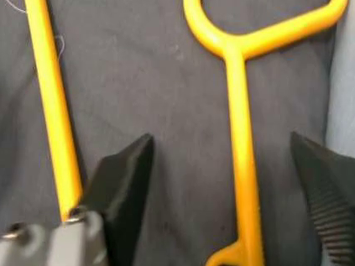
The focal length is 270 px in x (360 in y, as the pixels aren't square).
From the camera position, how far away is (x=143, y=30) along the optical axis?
0.565 ft

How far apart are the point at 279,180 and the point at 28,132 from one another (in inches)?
5.77

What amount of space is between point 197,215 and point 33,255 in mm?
88

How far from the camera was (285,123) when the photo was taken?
0.509ft

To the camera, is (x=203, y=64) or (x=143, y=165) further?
(x=203, y=64)

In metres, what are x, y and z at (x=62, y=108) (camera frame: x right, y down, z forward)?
(-0.064, -0.010, 0.158)

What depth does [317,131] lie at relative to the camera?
0.15 metres

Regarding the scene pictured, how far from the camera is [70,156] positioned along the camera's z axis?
0.498 feet

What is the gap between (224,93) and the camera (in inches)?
6.36

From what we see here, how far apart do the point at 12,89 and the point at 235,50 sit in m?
0.13

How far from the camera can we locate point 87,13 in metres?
0.18

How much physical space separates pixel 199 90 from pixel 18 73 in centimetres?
10.9

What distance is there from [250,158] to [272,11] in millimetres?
75

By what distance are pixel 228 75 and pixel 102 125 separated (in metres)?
0.08

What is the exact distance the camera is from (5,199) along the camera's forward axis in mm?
158

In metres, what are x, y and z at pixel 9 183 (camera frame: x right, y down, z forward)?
(-0.095, 0.022, 0.160)

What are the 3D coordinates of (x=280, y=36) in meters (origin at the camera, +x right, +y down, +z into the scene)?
(0.060, -0.042, 0.157)

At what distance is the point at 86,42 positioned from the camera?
172mm

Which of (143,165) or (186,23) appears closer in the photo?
(143,165)

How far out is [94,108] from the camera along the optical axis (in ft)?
0.54
